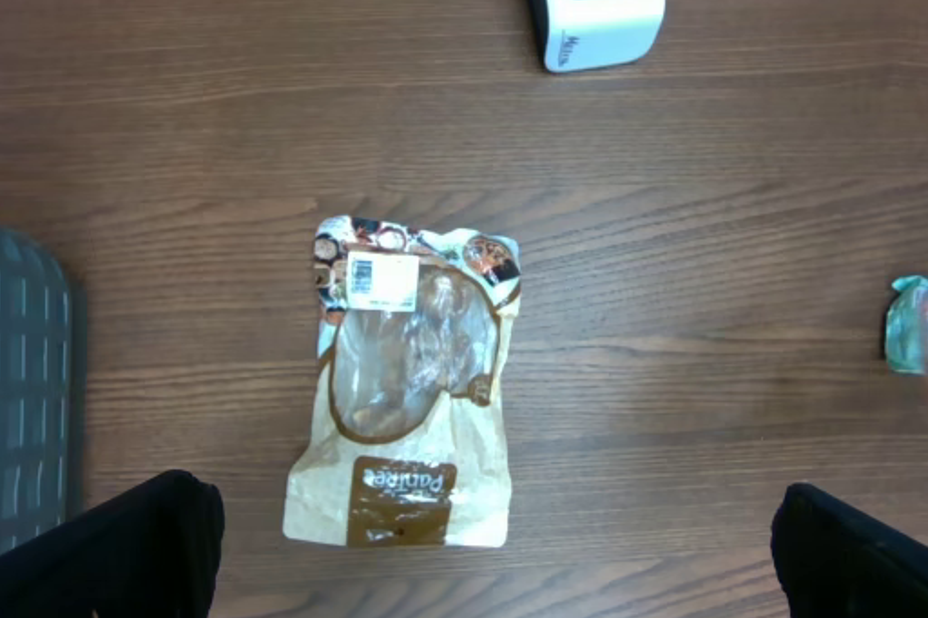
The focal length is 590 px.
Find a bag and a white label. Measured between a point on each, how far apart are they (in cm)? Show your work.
Bag: at (397, 479), depth ~ 39.4 cm
White label: at (381, 272), depth ~ 41.0 cm
Difference across the image ~ 14.0 cm
Depth difference = 41.0 - 39.4 = 1.6 cm
Distance = sqrt(difference across the image**2 + depth difference**2) = sqrt(14.0**2 + 1.6**2) = 14.1 cm
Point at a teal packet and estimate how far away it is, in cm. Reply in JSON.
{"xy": [901, 339], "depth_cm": 44.8}
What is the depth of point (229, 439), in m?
0.42
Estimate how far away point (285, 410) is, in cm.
42.4
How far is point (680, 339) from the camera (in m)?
0.45
